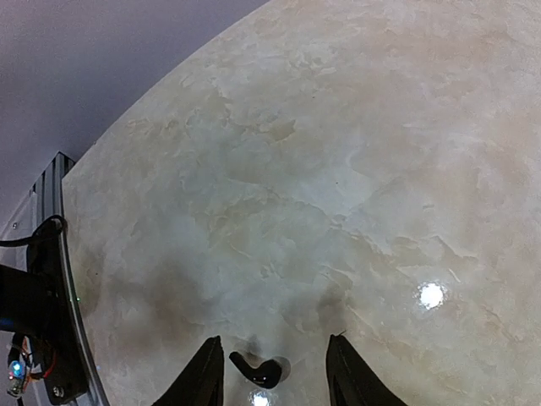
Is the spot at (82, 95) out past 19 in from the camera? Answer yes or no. no
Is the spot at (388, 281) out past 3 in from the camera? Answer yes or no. yes
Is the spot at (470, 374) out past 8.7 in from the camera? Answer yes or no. no
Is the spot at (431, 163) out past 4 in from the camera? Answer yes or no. yes
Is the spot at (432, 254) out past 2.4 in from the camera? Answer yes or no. yes
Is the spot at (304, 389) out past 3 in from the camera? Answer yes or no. yes
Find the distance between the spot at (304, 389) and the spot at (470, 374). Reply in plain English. Measured point to point, the spot at (304, 389) and the spot at (470, 374) are 3.5 in apart.
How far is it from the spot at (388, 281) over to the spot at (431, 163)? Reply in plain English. As the crow flies, the spot at (388, 281) to the spot at (431, 163) is 2.9 in.
